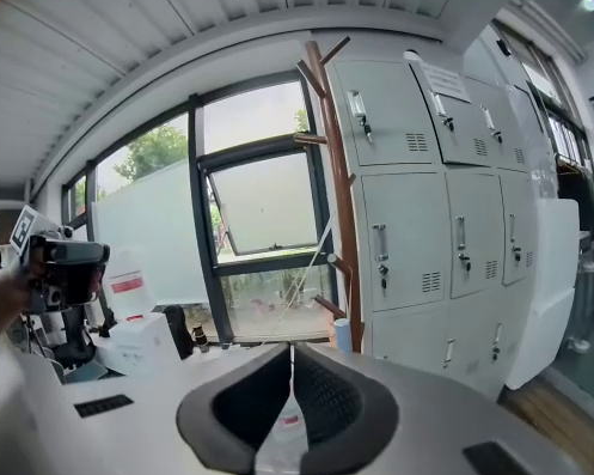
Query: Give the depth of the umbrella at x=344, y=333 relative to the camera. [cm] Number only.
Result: 34
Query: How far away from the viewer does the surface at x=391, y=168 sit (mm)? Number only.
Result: 516
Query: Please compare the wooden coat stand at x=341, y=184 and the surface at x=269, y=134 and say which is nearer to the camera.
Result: wooden coat stand at x=341, y=184
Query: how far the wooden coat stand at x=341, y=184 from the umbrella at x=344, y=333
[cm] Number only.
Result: 31
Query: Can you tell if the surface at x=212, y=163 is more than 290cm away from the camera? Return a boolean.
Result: false
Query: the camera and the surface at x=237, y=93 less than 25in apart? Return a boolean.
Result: false
